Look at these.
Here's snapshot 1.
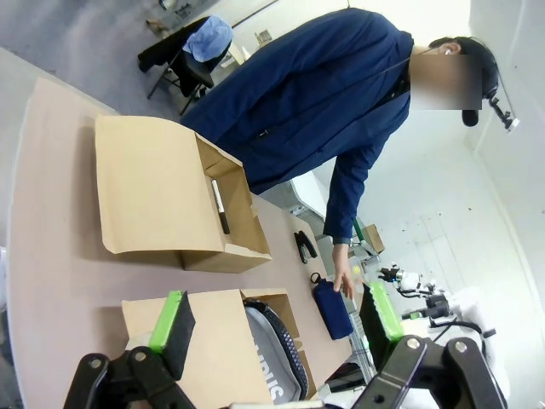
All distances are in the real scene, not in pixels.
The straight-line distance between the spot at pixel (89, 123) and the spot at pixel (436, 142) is 3.64 m.
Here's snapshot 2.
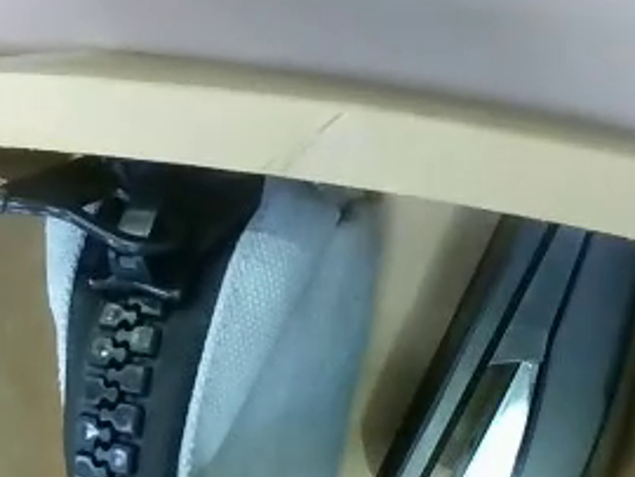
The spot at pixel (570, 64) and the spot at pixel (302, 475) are 0.14 m apart.
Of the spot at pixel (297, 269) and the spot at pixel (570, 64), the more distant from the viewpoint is the spot at pixel (570, 64).
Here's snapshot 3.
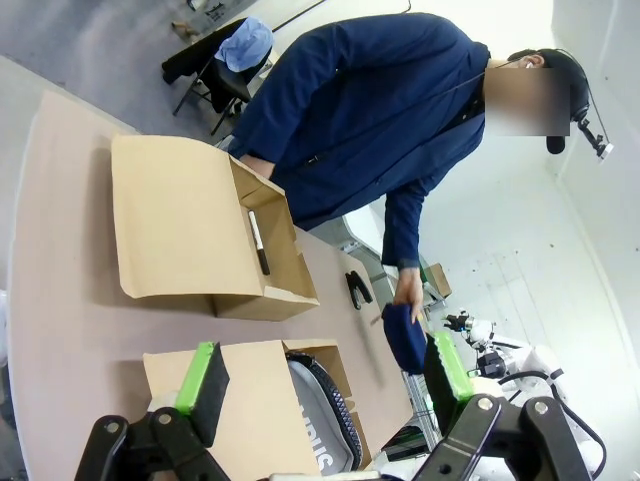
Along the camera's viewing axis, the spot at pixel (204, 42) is 1.87 m out.
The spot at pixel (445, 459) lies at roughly 0.07 m from the camera.
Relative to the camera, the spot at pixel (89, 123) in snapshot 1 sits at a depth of 0.43 m.
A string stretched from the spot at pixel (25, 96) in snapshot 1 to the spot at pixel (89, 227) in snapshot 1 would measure 0.22 m.
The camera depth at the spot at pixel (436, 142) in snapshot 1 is 3.24 m.
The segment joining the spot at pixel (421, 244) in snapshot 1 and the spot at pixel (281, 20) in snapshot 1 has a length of 2.84 m.
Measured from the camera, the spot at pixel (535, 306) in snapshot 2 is 0.22 m away.
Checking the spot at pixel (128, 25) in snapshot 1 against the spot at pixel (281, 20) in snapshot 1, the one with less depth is the spot at pixel (128, 25) in snapshot 1.
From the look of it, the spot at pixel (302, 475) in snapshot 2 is 0.22 m from the camera.
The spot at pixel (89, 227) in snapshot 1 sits 0.36 m from the camera.
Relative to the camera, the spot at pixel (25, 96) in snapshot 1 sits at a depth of 0.32 m.
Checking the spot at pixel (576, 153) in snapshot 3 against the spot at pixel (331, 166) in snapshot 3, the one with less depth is the spot at pixel (331, 166) in snapshot 3.
